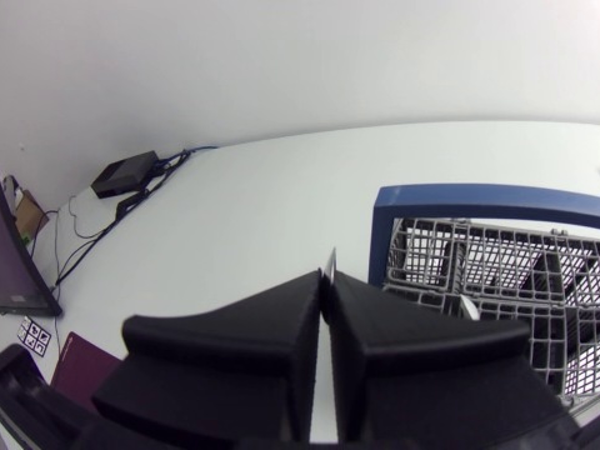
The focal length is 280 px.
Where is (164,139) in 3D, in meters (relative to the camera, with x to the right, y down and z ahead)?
(-0.406, -0.243, 0.744)

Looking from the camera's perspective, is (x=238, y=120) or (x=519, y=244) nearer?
(x=519, y=244)

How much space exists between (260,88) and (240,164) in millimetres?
182

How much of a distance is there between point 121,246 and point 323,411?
20.33 inches

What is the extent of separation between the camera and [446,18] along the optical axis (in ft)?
1.269

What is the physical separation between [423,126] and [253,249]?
1.442 ft

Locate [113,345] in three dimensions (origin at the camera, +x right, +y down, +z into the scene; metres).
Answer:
(-0.305, 0.199, 0.356)

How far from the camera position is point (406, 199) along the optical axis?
129 mm

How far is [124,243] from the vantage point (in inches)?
21.10

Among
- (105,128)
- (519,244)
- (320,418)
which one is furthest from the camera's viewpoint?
(105,128)

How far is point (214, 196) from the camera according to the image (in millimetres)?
560

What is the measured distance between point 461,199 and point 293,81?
552 mm

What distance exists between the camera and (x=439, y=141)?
1.639 ft

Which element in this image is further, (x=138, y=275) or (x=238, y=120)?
(x=238, y=120)

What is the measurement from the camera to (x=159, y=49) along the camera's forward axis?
53.5 cm

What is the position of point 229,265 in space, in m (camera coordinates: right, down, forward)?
(-0.107, 0.062, 0.418)

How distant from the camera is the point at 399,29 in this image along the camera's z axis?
0.432 meters

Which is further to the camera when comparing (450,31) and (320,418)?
(450,31)

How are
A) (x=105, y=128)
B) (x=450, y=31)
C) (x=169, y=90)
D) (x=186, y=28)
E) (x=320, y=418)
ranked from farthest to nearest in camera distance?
(x=105, y=128), (x=169, y=90), (x=186, y=28), (x=450, y=31), (x=320, y=418)

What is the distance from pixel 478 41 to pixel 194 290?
0.699m

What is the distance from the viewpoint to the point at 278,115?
2.090ft

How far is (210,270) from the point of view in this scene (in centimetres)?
42.1

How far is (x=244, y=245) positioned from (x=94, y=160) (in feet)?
2.818
